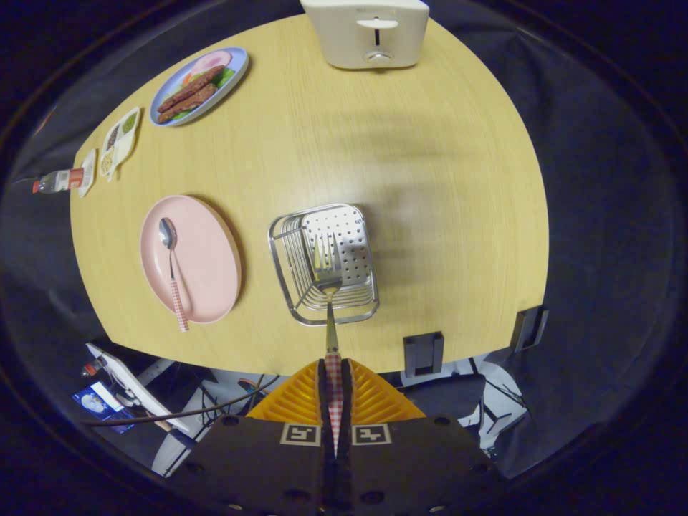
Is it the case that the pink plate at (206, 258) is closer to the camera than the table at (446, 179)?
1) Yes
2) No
2)
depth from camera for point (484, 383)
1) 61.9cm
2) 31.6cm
1)
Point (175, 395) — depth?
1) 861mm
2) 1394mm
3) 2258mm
1)
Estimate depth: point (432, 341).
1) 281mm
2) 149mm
1)
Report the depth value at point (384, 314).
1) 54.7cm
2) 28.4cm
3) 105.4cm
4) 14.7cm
2)
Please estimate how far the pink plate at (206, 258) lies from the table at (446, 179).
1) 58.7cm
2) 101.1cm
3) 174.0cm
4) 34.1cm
4)
